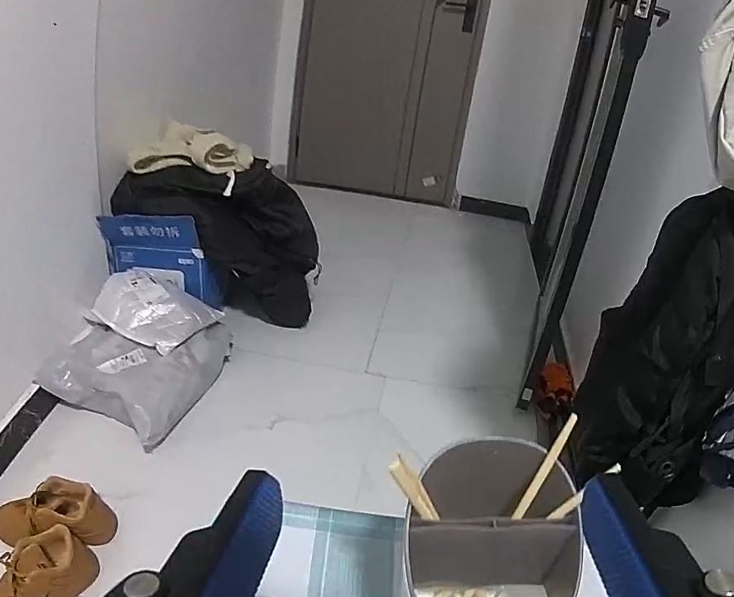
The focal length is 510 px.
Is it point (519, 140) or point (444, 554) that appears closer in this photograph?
point (444, 554)

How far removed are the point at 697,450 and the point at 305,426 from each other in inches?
33.15

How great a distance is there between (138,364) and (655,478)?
1.012 metres

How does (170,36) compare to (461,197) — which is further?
(461,197)

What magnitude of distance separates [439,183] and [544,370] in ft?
4.910

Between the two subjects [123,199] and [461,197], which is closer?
[123,199]

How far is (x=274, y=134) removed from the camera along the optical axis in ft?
8.178

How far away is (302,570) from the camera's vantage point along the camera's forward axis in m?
0.385

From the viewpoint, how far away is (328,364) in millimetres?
1346

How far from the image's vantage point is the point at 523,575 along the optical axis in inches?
11.29

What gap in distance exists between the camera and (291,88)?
237.6cm

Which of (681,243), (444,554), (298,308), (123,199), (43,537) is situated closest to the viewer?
(444,554)

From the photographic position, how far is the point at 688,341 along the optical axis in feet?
1.520

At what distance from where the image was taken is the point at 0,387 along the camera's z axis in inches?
35.19

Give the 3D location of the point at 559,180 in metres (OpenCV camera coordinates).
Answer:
(0.828, -0.533, 2.113)

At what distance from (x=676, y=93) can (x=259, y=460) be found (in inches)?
44.72

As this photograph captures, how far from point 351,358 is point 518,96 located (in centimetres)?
159.1

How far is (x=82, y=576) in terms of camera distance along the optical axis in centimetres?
68.7

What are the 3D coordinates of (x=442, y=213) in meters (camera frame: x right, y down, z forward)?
(0.360, -0.416, 2.463)

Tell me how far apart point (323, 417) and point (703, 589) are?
1135 mm

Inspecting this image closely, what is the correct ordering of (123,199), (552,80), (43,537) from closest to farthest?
(43,537)
(123,199)
(552,80)

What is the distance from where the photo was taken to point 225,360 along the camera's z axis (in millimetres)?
1295

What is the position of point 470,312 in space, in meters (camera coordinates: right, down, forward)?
(0.334, 0.045, 1.650)
